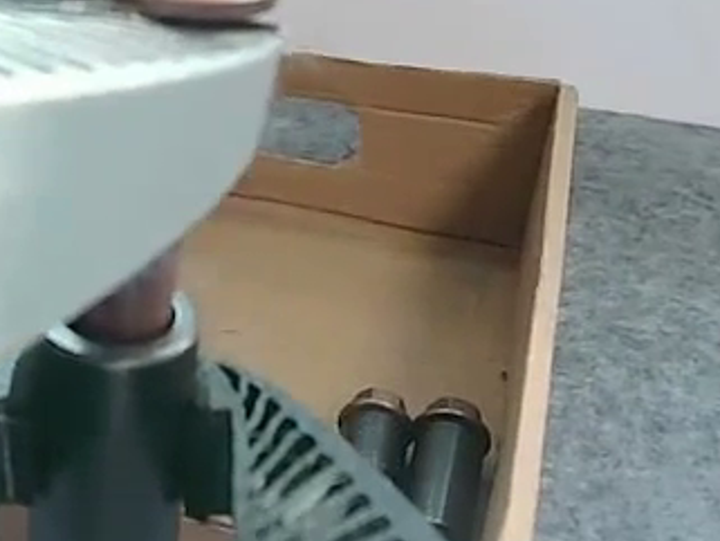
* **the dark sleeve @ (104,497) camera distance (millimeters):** 113
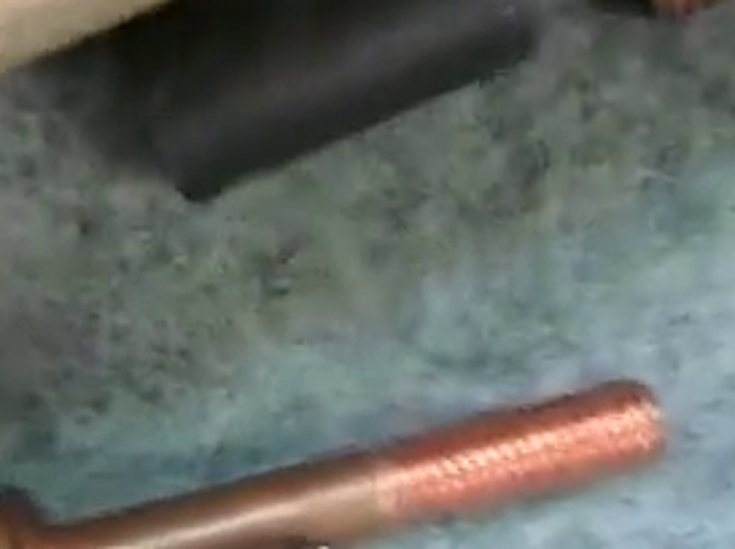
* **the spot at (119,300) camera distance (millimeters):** 124
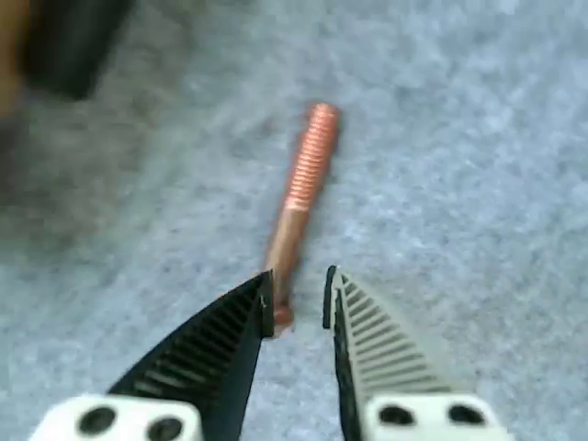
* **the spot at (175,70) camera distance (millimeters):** 113
